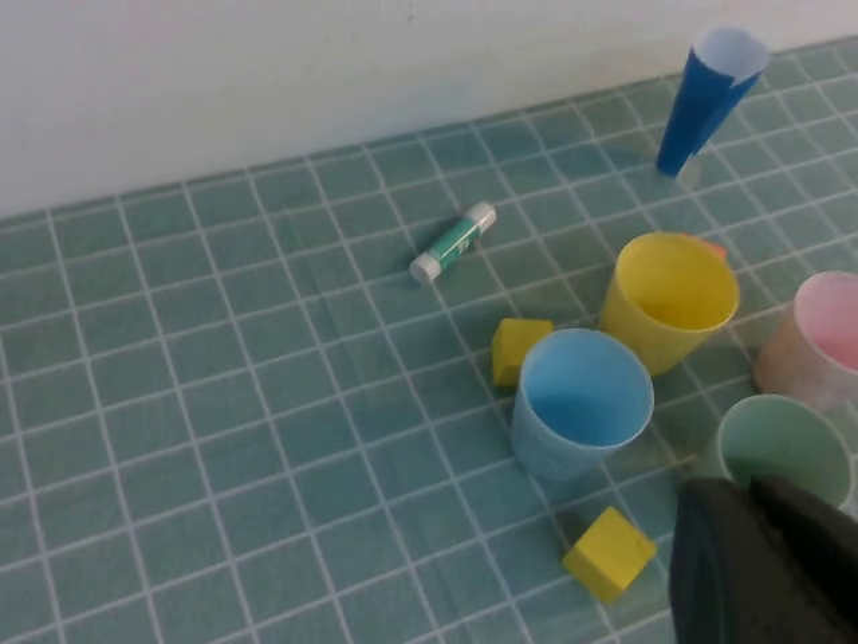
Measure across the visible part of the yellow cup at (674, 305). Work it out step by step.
Actual size ≈ 7.6 cm
Edges: (619, 256), (708, 336)
Size in pixels = sqrt((708 - 619)^2 + (336 - 256)^2) = 120 px
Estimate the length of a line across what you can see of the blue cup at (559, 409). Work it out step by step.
Actual size ≈ 9.4 cm
Edges: (512, 443), (634, 356)
Size in pixels = sqrt((634 - 512)^2 + (443 - 356)^2) = 150 px
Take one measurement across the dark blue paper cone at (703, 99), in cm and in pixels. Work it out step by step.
Actual size ≈ 4.4 cm
Edges: (681, 82), (725, 117)
Size in pixels = sqrt((725 - 681)^2 + (117 - 82)^2) = 56 px
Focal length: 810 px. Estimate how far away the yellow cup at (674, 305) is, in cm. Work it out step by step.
Distance = focal length * actual size / size in pixels = 810 * 7.6 / 120 = 51.3 cm
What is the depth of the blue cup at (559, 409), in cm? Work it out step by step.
Distance = focal length * actual size / size in pixels = 810 * 9.4 / 150 = 50.8 cm
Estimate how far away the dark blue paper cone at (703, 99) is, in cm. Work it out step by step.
Distance = focal length * actual size / size in pixels = 810 * 4.4 / 56 = 63.6 cm
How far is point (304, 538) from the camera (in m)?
0.49
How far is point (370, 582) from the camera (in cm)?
47.9
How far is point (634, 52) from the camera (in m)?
0.71
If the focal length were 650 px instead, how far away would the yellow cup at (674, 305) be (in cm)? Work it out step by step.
Distance = focal length * actual size / size in pixels = 650 * 7.6 / 120 = 41.2 cm
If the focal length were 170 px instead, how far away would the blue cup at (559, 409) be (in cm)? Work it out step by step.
Distance = focal length * actual size / size in pixels = 170 * 9.4 / 150 = 10.7 cm
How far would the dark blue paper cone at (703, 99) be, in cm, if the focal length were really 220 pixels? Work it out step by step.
Distance = focal length * actual size / size in pixels = 220 * 4.4 / 56 = 17.3 cm
